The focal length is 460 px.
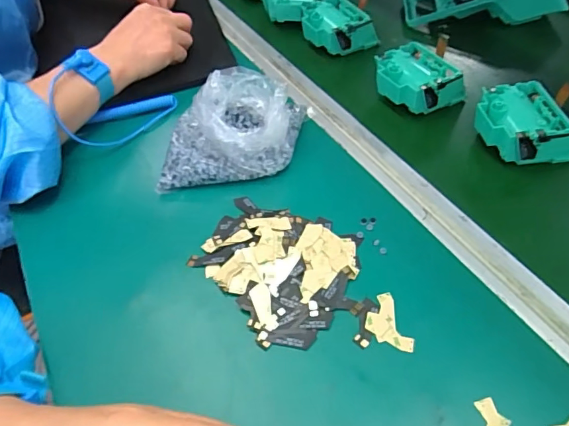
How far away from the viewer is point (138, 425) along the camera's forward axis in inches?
7.97

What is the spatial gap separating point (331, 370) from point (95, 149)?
0.331 metres

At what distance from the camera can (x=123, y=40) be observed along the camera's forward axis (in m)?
0.498

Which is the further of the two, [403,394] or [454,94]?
[454,94]

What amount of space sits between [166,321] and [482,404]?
22.2 centimetres

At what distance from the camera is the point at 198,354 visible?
12.68 inches

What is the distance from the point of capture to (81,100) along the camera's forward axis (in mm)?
465

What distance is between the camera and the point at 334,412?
0.292m

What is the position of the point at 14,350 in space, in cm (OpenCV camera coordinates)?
(-17.5, 8.9, 30.0)

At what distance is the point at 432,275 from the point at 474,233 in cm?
5.9

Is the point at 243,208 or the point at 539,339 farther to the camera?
the point at 243,208

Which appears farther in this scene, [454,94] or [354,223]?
[454,94]

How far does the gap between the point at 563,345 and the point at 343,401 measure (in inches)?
5.98

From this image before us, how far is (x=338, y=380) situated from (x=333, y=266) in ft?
0.280

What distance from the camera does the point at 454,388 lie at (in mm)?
295

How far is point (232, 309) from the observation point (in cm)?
34.2

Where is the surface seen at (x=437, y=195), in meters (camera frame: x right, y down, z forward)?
(0.133, -0.015, 0.404)

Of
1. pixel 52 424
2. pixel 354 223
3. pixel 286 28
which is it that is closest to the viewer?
pixel 52 424

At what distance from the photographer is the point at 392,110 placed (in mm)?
490

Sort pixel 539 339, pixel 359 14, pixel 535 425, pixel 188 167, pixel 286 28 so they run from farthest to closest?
pixel 286 28
pixel 359 14
pixel 188 167
pixel 539 339
pixel 535 425

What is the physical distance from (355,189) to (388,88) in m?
0.135

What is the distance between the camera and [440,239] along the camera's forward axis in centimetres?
37.4

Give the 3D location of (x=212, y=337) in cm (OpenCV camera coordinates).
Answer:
(-5.1, 8.9, 33.0)
